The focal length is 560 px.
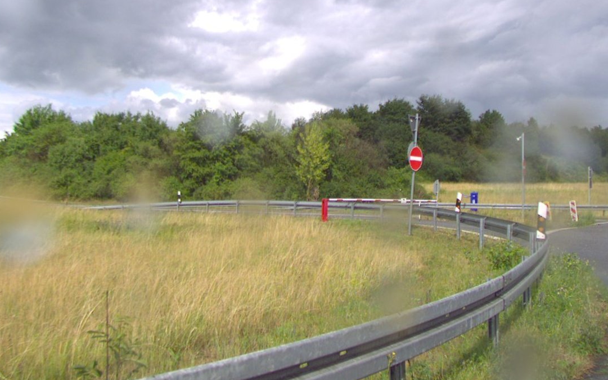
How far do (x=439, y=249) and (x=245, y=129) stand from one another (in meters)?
39.4

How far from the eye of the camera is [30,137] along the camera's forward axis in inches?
2500

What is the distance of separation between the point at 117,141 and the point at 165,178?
462 inches

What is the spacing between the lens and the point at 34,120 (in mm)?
67235

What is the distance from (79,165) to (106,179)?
660 cm

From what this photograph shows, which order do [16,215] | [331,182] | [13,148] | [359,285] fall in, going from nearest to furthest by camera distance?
[359,285], [16,215], [331,182], [13,148]

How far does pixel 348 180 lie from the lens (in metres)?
49.2

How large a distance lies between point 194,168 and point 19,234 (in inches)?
1101

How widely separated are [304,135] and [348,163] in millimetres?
4739

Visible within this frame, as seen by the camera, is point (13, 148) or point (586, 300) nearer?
point (586, 300)

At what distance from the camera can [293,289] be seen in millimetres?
8882

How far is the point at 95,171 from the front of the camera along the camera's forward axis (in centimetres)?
5323

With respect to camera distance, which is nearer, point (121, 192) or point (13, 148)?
point (121, 192)

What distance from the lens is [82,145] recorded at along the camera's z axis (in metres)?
58.7

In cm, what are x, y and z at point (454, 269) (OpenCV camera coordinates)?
(296, 152, 1114)

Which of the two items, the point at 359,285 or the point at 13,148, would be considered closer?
the point at 359,285

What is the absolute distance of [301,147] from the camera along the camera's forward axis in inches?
1838

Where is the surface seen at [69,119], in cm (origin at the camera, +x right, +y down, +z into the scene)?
(-3322, -966, 7778)

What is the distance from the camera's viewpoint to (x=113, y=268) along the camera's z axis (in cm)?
1272

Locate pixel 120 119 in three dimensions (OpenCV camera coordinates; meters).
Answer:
(-20.97, -7.72, 62.93)

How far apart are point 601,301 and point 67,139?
2346 inches

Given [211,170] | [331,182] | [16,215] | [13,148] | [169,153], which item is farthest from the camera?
[13,148]

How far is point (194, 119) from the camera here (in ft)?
172
